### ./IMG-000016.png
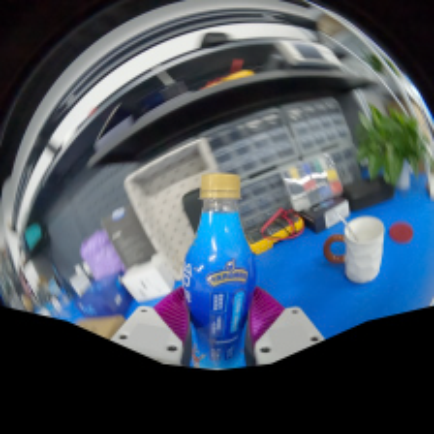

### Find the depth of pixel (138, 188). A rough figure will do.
The depth is 47 centimetres.

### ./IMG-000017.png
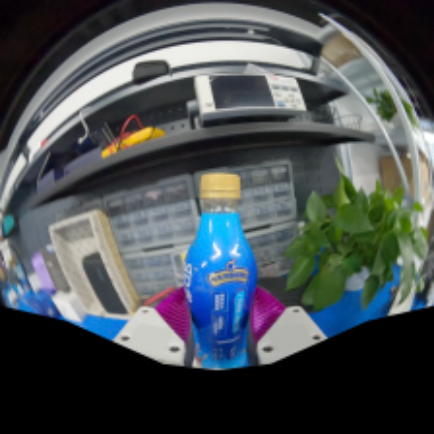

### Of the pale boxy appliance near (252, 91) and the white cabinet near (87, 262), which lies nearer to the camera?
Should be the pale boxy appliance.

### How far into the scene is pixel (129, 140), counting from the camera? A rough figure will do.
Looks like 32 centimetres.

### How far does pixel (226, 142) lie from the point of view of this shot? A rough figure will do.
Its depth is about 38 centimetres.

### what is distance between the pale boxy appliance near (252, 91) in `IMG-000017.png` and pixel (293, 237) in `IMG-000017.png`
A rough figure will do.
Just about 43 centimetres.

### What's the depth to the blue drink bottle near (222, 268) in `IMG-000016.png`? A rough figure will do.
10 centimetres.

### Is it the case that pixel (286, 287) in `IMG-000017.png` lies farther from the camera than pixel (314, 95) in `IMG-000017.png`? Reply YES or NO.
NO.

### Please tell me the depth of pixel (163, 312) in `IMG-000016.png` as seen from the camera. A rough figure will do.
The camera is 9 centimetres from pixel (163, 312) in `IMG-000016.png`.

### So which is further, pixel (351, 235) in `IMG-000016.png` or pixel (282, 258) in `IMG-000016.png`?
Looks like pixel (282, 258) in `IMG-000016.png`.

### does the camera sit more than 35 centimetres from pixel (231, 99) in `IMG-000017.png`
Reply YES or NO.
NO.

